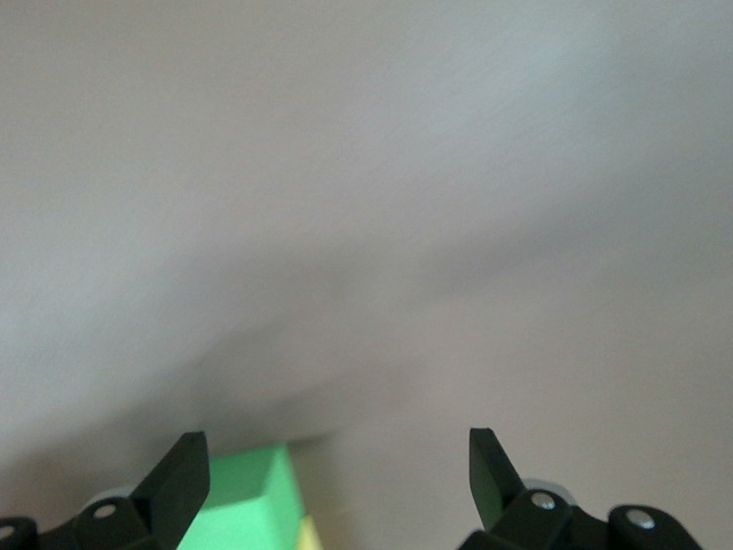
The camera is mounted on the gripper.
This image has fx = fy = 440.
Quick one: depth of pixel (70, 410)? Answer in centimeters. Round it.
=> 30 cm.
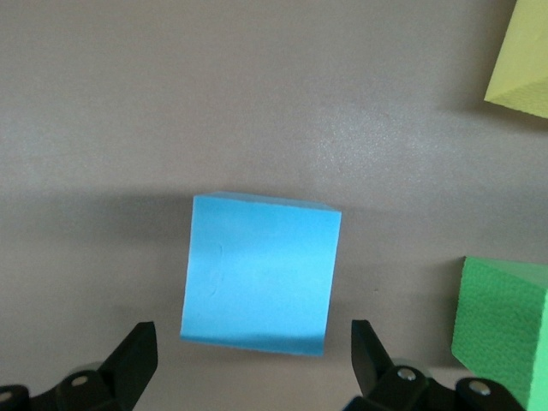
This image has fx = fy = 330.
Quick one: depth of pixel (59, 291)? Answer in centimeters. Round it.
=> 19 cm.
